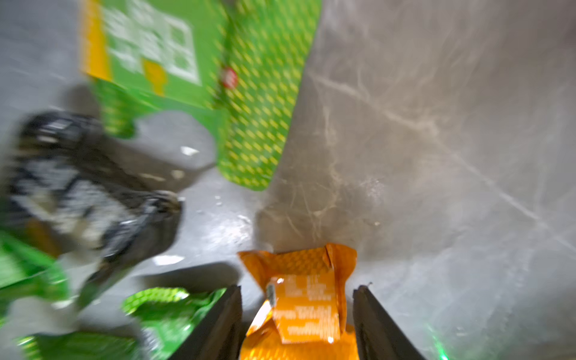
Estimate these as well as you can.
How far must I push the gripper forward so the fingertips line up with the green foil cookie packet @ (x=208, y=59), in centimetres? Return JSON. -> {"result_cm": 1.3}
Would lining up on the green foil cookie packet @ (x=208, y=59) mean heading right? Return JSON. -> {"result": false}
